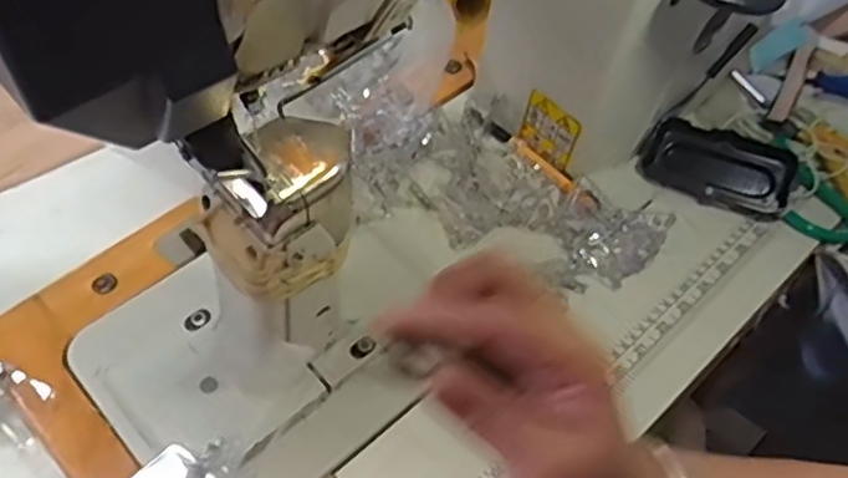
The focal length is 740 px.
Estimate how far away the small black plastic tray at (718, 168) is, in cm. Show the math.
Endpoints: (640, 145), (790, 191)
Actual size ≈ 12.6 cm
Apparent size = √((790 - 640)² + (191 - 145)²) = 157 px
Depth = focal length · actual size / apparent size = 740 · 12.6 / 157 = 59.4 cm
